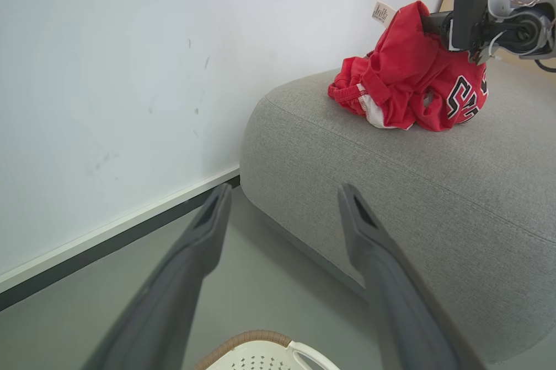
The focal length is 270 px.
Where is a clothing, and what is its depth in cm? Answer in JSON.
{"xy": [404, 78], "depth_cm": 34.0}
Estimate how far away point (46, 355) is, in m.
0.39
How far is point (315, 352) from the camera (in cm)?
31.2
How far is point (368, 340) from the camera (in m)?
0.48
